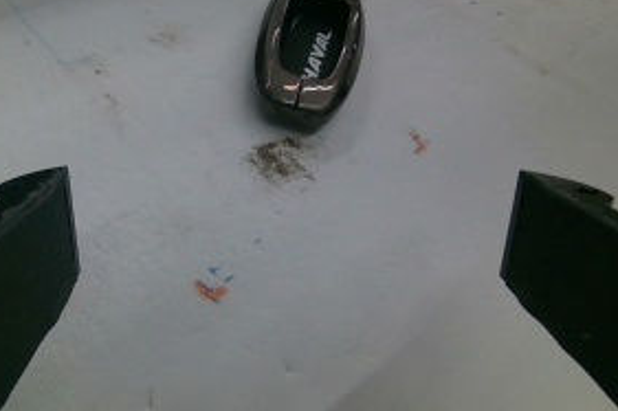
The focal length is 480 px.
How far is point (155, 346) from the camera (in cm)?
12.3
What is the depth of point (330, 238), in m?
0.15
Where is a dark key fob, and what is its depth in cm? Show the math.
Pixel: (311, 38)
Edge pixels: (264, 16), (362, 40)
Size in pixels = √((362 - 264)² + (40 - 16)²) = 101 px
Actual size ≈ 4.0 cm
Depth = focal length · actual size / size in pixels = 480 · 4.0 / 101 = 19.0 cm
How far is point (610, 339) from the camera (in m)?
0.07
